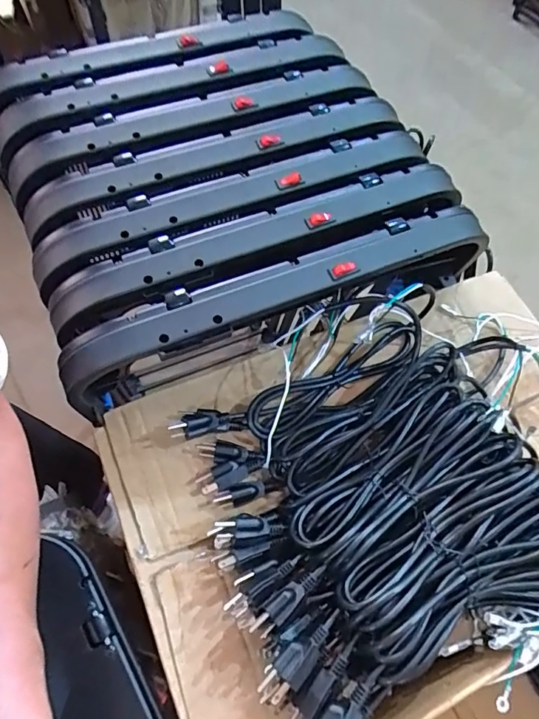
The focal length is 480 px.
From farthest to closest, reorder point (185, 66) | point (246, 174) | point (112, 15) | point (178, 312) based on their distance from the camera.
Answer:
1. point (112, 15)
2. point (185, 66)
3. point (246, 174)
4. point (178, 312)

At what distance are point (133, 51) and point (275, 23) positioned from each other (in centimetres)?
20.1

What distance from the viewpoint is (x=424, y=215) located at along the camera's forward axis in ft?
1.633

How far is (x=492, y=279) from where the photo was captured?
0.617m

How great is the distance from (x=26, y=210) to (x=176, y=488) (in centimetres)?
34.8

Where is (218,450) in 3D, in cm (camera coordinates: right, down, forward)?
(-5.4, 9.7, 51.0)

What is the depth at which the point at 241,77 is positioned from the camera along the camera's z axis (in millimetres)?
597

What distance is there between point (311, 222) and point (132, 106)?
0.883 feet

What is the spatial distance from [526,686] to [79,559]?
0.583 meters

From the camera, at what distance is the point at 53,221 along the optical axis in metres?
0.516

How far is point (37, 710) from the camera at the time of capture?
0.337 meters

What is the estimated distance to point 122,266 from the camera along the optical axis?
0.459m

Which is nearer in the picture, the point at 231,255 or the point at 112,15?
the point at 231,255

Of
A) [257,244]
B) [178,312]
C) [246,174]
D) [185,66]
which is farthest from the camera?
[185,66]

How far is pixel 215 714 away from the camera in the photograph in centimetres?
41.1

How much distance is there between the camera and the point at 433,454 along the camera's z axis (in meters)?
0.481

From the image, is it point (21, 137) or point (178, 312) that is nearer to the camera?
point (178, 312)

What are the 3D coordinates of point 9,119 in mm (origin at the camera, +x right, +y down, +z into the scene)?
(-304, -281, 562)

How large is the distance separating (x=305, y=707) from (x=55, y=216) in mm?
516

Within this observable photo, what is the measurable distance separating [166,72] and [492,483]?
60.3cm

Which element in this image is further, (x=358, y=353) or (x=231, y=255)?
(x=358, y=353)

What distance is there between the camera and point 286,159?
530 millimetres

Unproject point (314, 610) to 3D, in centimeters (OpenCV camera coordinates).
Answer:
(4.1, 22.5, 42.9)
